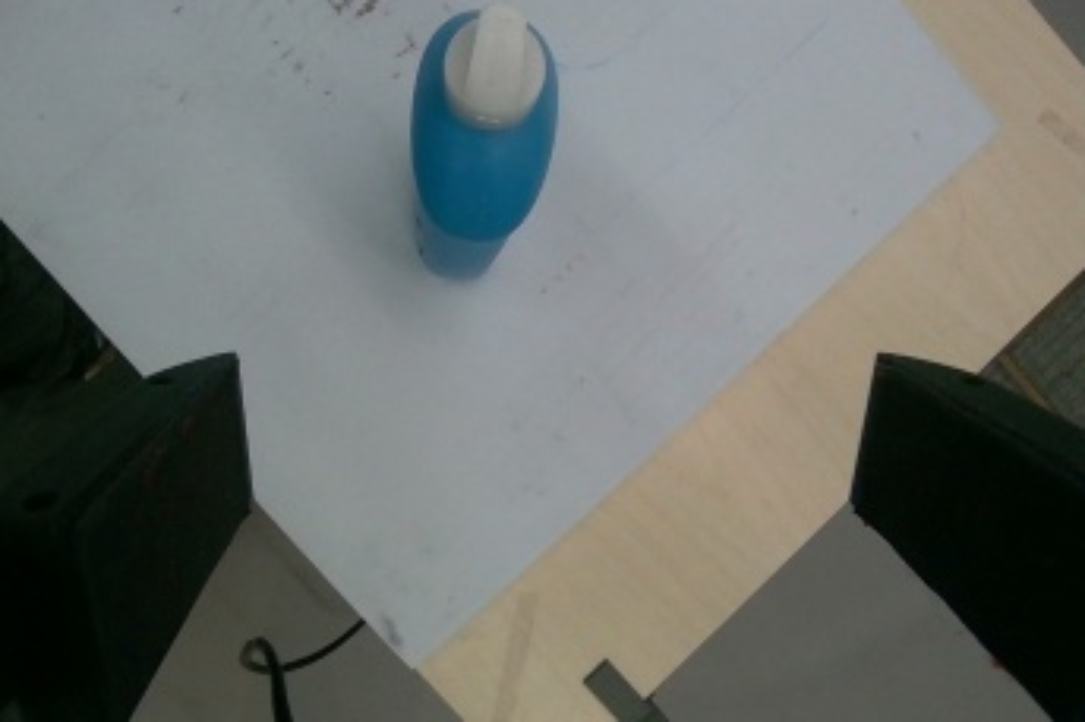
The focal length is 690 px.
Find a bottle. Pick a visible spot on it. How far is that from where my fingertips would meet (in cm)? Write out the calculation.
Where the fingertips would meet: pixel (538, 382), depth ≈ 11.2 cm
Bottle: pixel (480, 143), depth ≈ 23.3 cm
Ahead = object depth - fingertip depth = 23.3 - 11.2 = 12.1 cm
Right of the fingertips ≈ -1.0 cm
Down from the fingertips ≈ -7.4 cm
Total distance = sqrt(ahead^2 + right^2 + down^2) = sqrt(12.1^2 + (-1.0)^2 + (-7.4)^2) = 14.2 cm
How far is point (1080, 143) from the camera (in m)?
0.448
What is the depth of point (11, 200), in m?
0.389
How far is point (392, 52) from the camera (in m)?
0.407
